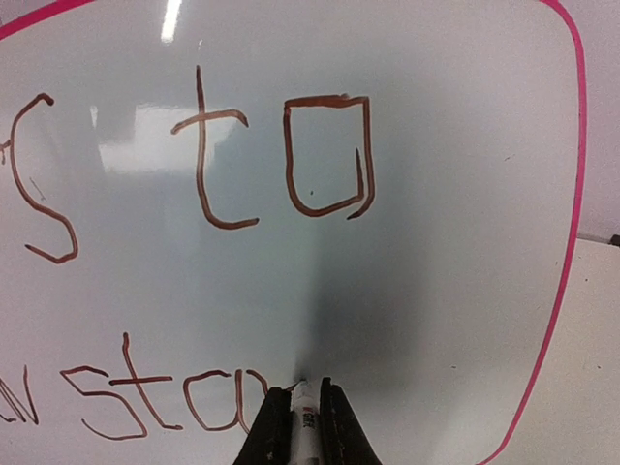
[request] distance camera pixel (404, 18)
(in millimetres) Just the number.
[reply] 99
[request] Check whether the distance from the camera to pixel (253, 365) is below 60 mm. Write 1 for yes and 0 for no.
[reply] 0
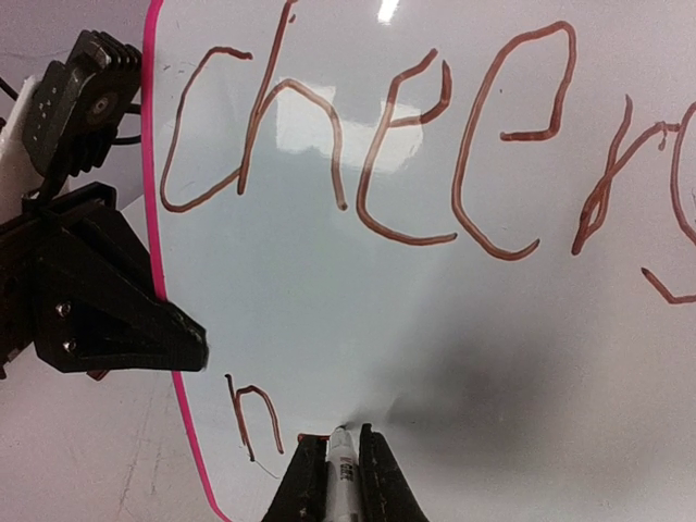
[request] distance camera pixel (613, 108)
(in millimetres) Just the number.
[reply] 77
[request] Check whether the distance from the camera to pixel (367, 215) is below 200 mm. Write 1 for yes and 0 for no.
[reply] 1
